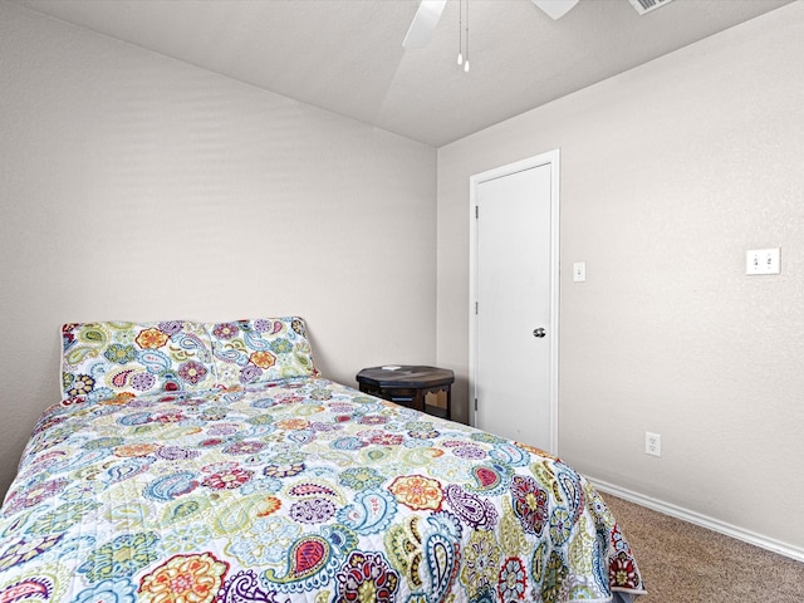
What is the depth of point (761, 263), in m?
1.887
